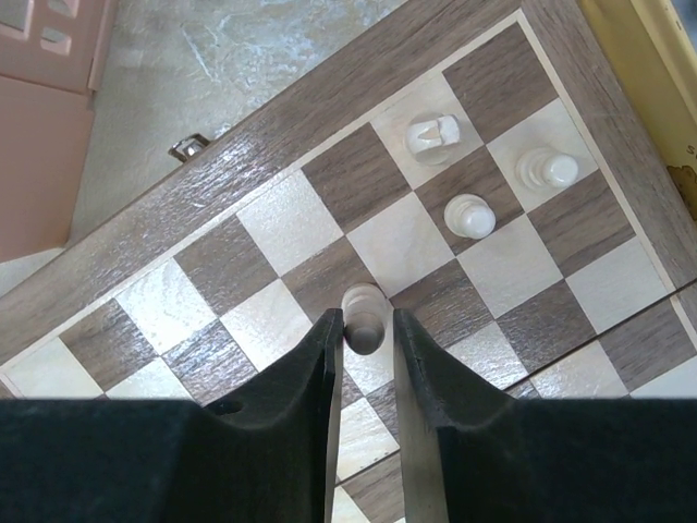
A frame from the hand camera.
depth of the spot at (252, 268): 7 inches.
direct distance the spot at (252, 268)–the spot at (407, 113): 3 inches.
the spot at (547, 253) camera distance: 7 inches.
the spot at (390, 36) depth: 7 inches.
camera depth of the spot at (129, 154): 8 inches.
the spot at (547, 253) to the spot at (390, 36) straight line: 4 inches.
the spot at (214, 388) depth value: 8 inches.
